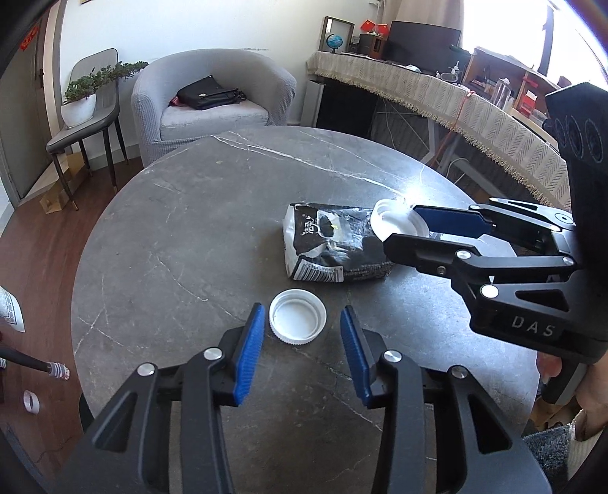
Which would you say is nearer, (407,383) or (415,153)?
(407,383)

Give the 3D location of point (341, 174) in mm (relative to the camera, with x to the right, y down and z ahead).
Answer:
(46, -89, 256)

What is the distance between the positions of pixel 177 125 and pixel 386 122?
1343mm

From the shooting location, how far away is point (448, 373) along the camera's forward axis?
0.063 m

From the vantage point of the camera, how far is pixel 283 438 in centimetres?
8.6

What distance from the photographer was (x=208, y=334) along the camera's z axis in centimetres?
11.6

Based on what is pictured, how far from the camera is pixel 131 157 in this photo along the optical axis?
1.164m

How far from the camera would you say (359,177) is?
0.851ft

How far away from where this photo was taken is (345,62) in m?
1.001

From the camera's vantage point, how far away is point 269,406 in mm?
96

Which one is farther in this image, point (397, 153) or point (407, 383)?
point (397, 153)

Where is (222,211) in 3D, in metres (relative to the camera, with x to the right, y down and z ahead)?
(-0.065, -0.033, 0.183)

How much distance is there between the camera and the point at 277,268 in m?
0.154

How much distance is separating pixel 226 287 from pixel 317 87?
1528mm

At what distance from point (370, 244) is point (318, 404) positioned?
0.104 metres

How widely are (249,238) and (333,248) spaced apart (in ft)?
0.209

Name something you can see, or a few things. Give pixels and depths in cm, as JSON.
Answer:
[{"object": "grey marble table", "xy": [182, 213], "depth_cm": 17.5}, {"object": "small white cap", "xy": [297, 315], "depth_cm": 13.2}]

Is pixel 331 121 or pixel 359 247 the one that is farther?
pixel 331 121
